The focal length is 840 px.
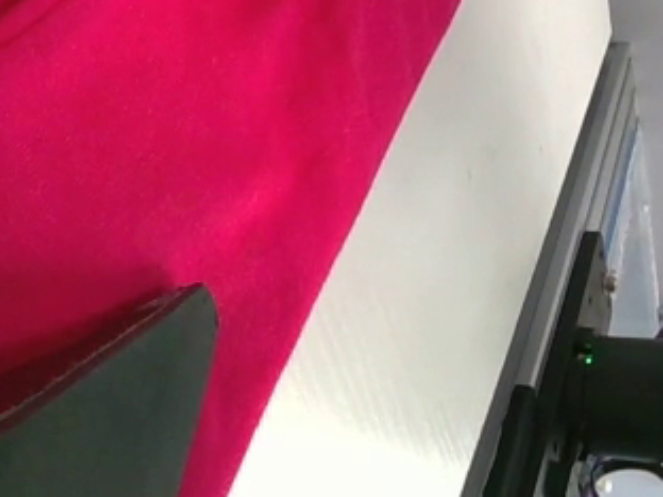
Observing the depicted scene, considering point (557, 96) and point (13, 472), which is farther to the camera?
point (557, 96)

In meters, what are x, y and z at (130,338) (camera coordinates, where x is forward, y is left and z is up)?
(0.121, 0.027, -0.012)

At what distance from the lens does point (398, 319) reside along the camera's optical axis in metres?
0.252

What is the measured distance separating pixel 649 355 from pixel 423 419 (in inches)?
7.24

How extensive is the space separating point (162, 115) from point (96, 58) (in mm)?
17

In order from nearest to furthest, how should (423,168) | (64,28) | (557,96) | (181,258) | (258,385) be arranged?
(64,28) < (181,258) < (258,385) < (423,168) < (557,96)

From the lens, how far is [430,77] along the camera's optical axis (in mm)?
271

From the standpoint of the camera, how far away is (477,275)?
0.322 meters

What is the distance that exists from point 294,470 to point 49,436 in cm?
10.4

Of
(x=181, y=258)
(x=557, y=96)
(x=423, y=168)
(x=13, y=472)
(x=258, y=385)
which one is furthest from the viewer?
(x=557, y=96)

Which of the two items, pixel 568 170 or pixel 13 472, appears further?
pixel 568 170

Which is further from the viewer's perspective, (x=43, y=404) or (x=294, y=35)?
(x=294, y=35)

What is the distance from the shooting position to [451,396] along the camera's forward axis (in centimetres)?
29.8

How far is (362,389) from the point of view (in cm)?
23.0

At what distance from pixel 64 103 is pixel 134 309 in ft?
0.116

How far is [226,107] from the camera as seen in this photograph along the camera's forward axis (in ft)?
0.533

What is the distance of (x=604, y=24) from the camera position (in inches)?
22.63

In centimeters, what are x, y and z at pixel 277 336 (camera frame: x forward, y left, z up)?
(17.9, 1.1, -1.8)

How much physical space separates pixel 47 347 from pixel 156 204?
31 millimetres

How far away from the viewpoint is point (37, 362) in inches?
4.44

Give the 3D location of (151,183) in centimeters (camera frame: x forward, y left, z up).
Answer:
(14.7, 3.0, 1.1)

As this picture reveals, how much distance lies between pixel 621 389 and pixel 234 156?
0.298m

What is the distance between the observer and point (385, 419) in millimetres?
244
